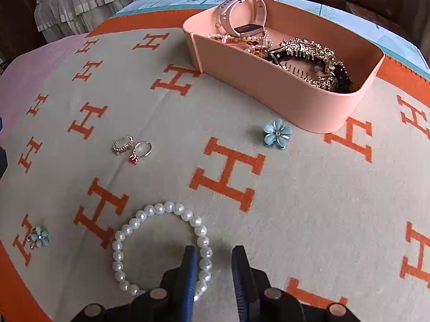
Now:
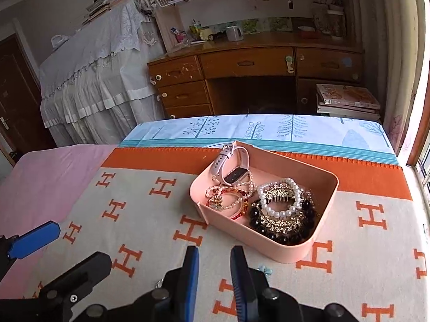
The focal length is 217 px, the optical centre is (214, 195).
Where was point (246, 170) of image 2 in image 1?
[260, 27]
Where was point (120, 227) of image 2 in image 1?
[89, 86]
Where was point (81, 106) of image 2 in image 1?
[78, 3]
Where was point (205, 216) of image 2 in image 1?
[199, 59]
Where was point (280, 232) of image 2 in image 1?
hidden
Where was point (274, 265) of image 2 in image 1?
[293, 129]
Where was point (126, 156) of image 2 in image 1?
[114, 24]
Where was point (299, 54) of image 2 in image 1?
out of view
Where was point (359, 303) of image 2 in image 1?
[403, 219]
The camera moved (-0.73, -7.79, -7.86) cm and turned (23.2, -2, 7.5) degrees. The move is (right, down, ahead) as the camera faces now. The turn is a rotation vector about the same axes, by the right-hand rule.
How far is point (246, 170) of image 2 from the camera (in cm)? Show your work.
In image 1: (260, 27)
Lens distortion: too large to triangulate
Depth by eye ≈ 34.6 cm
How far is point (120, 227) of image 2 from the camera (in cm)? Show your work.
In image 1: (89, 86)
Lens distortion: too large to triangulate
Depth by eye ≈ 34.6 cm
